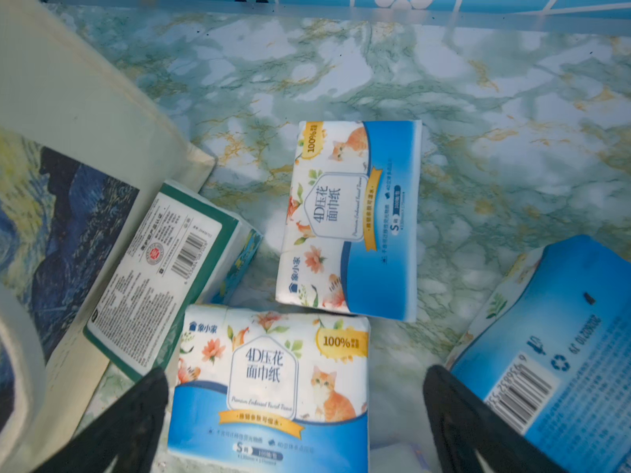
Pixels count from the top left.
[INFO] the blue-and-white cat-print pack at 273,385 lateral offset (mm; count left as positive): +11
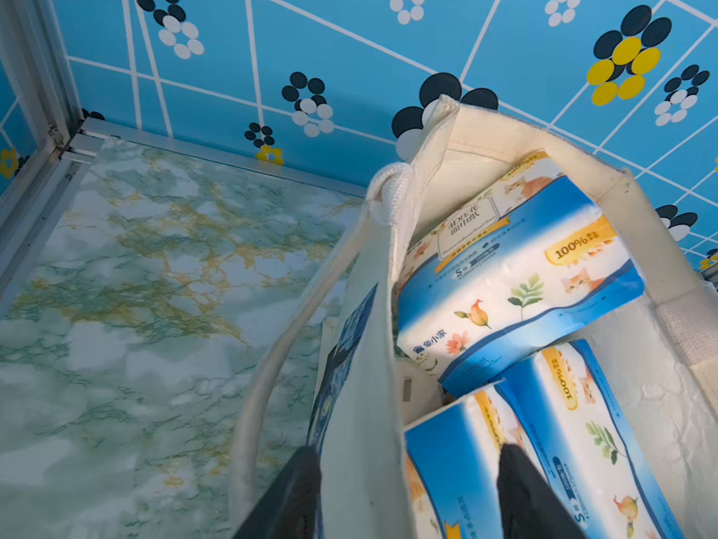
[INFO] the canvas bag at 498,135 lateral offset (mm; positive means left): -61
